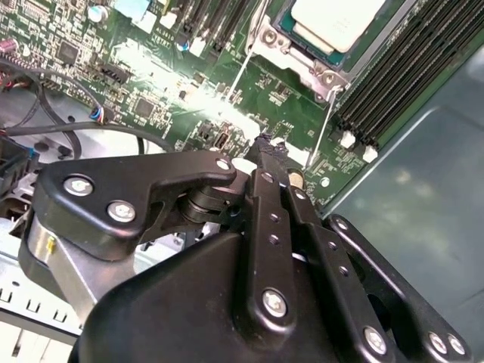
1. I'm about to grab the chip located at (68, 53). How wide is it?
1.2 cm
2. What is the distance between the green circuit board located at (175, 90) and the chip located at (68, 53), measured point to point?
Estimated: 7.4 cm.
